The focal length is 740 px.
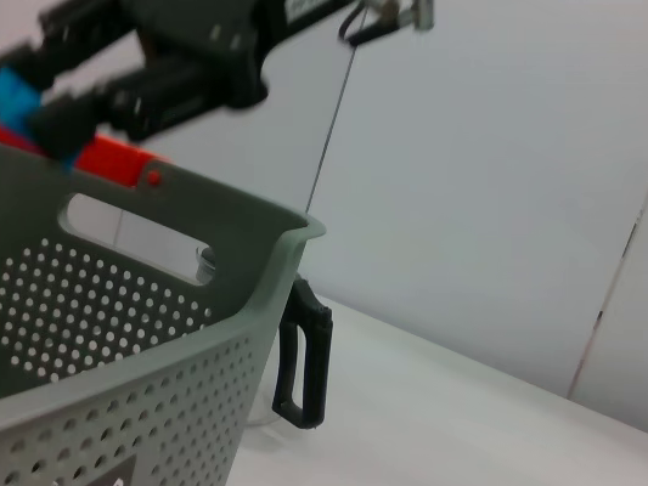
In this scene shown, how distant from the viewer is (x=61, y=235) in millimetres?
465

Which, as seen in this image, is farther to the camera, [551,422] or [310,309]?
[551,422]

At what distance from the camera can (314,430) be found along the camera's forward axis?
0.602 meters

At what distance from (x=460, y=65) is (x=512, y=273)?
26.7cm

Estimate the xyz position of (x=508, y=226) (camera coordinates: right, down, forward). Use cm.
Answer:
(22.8, -2.0, 91.8)

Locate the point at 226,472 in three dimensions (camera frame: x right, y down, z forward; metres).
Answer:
(-0.051, 0.120, 0.387)

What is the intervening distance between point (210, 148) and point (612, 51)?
1.547 ft

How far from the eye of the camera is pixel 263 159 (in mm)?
902

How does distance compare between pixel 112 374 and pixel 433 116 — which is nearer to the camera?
pixel 112 374

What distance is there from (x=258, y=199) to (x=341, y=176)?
1.893 feet

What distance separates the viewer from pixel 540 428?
763 millimetres

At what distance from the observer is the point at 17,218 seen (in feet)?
1.533

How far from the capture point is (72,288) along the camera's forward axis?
46.6 cm

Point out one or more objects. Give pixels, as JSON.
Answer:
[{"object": "blue block", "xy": [3, 90]}]

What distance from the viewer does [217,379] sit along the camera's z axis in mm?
324

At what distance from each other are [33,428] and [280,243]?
0.152 metres

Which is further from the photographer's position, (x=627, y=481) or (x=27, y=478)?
(x=627, y=481)

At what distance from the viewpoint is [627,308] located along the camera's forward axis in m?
0.883
